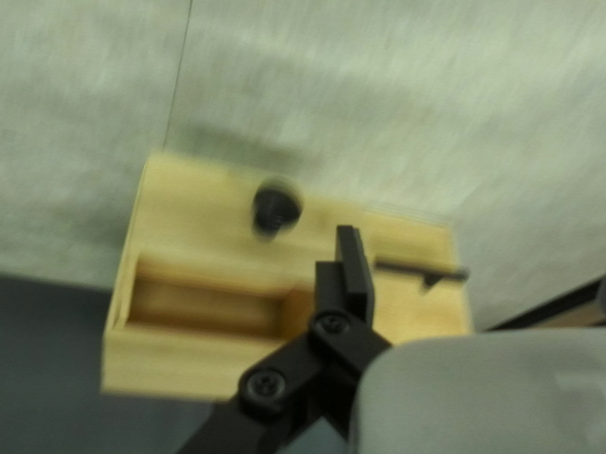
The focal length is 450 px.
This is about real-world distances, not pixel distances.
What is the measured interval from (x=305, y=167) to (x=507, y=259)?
325 millimetres

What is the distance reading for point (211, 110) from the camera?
0.370 metres

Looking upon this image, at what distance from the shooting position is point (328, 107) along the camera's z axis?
14.52 inches

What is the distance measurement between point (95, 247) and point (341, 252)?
0.511 meters

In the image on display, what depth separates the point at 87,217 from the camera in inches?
19.81

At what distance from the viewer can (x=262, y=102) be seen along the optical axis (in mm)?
364

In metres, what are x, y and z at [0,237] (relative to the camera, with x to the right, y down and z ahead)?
(-0.367, 0.012, 0.540)

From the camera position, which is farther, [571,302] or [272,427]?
[571,302]

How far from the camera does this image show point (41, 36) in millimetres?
311

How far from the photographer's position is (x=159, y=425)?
0.638m

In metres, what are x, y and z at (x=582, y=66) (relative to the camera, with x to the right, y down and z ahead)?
(0.207, -0.119, 0.338)

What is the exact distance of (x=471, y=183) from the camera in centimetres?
45.5

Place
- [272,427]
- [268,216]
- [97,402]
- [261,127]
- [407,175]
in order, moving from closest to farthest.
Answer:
[272,427] < [268,216] < [261,127] < [407,175] < [97,402]

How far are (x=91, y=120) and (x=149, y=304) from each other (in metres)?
0.167

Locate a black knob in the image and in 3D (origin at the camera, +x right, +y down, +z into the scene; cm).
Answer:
(277, 206), at (-1.5, -1.3, 27.2)

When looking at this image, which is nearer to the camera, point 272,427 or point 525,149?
point 272,427

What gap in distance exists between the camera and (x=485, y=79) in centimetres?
34.7

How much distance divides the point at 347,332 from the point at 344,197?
378mm
